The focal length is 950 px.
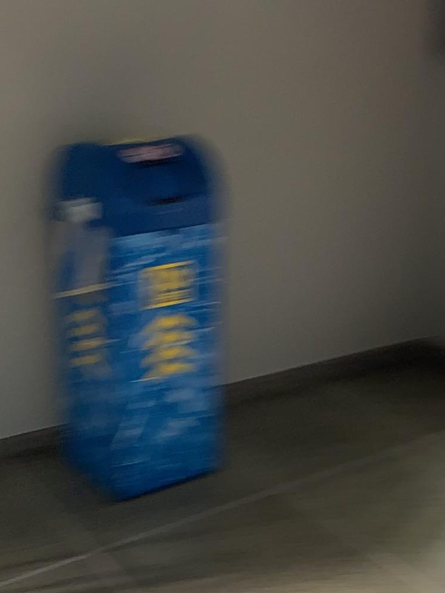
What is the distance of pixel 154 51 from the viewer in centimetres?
315

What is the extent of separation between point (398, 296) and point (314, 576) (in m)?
1.78

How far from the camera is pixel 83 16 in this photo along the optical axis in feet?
9.79

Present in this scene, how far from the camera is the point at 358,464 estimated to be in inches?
124

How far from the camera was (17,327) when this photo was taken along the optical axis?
10.3 ft

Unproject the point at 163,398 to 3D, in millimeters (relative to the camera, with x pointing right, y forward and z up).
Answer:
(-180, 2889, -312)

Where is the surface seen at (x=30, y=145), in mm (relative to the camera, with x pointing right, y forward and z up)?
(-600, 3000, 472)

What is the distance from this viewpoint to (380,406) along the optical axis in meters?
3.62

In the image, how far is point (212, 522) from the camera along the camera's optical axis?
9.15ft

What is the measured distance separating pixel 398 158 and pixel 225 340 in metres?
1.04

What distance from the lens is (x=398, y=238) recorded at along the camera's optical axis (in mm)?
3972

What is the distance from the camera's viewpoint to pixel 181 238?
2.77 m

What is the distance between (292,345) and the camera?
12.5 ft

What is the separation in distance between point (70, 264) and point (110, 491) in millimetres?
713

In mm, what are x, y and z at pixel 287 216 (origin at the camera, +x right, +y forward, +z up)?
(250, 3625, 305)
